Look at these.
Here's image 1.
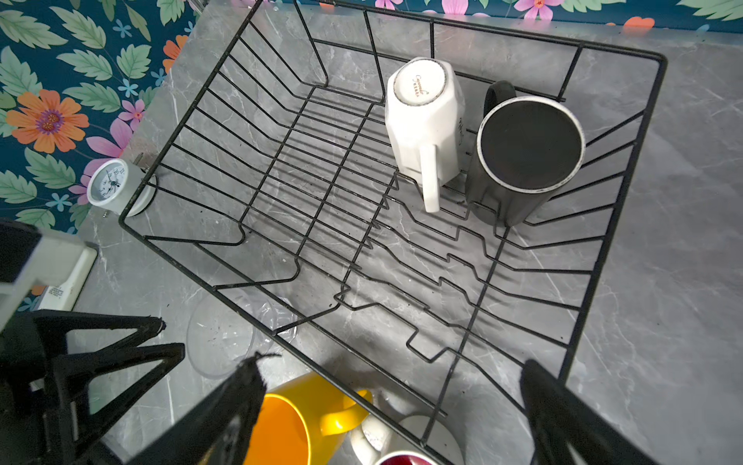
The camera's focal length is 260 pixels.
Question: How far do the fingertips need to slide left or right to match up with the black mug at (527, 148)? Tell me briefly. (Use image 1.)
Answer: 11.0 cm to the right.

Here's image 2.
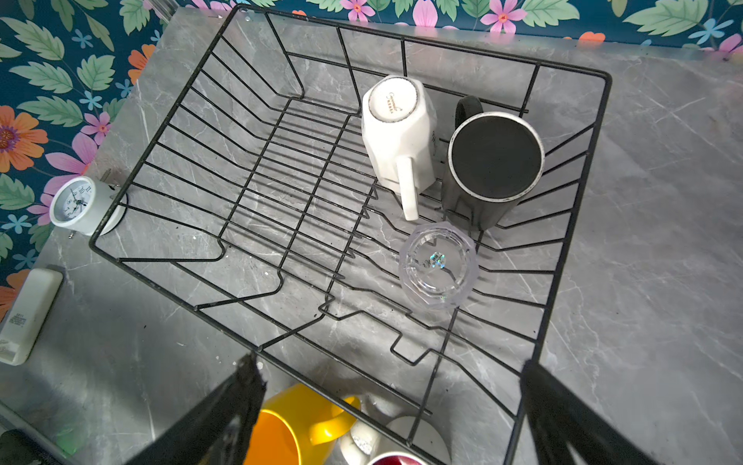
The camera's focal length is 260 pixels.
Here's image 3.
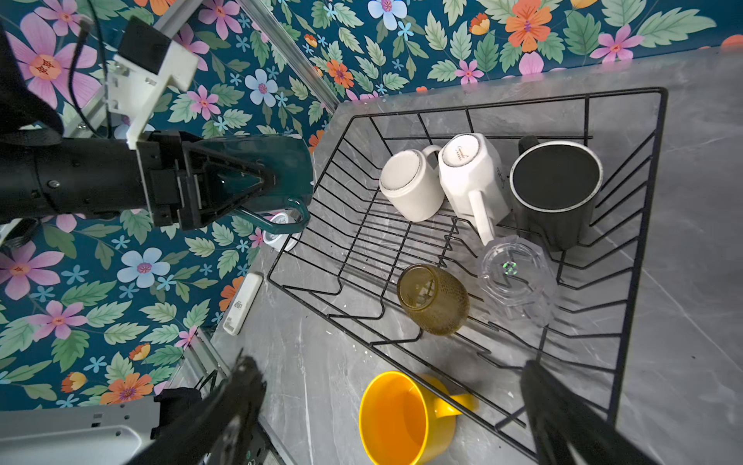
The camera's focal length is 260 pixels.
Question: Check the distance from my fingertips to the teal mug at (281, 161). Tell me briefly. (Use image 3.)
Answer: I estimate 23.5 cm.

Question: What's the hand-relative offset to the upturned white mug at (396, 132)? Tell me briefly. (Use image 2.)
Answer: 0.9 cm to the right, 5.1 cm up and 17.8 cm forward to get there.

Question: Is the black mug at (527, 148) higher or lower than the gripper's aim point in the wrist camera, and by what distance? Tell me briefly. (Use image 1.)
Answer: That's 4.5 cm up, gripper frame.

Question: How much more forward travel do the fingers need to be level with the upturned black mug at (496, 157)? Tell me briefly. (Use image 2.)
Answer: 15.8 cm from the fingertips.

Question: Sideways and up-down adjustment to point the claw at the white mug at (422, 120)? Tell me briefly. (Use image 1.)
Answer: Shift it 3.1 cm to the right and 6.2 cm up.

